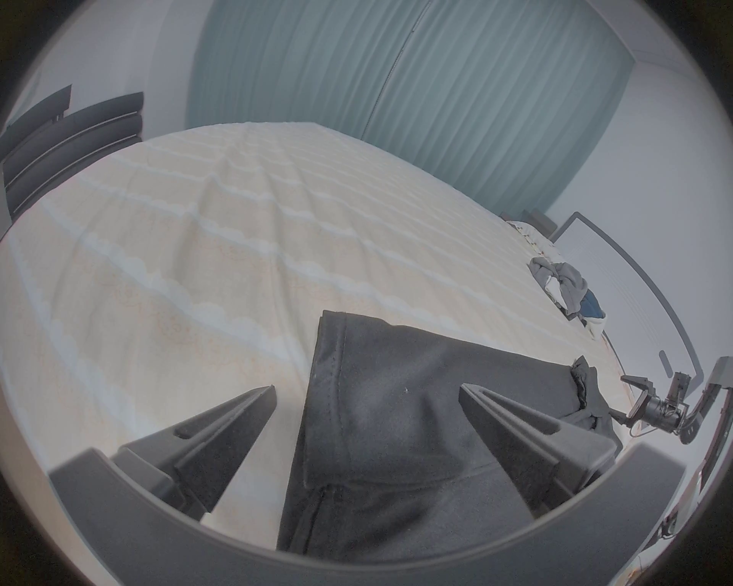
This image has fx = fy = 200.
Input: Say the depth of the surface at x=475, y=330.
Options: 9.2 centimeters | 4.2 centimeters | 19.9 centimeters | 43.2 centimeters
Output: 19.9 centimeters
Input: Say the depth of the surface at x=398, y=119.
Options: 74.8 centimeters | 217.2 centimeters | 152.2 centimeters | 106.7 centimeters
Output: 106.7 centimeters
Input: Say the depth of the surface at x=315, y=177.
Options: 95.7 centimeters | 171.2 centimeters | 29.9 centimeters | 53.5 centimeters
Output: 29.9 centimeters
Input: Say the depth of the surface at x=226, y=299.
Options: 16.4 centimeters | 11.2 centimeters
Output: 11.2 centimeters
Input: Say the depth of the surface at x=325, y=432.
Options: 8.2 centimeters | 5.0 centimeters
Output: 8.2 centimeters
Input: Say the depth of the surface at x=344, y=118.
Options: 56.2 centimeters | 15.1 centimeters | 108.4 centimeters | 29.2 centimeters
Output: 108.4 centimeters
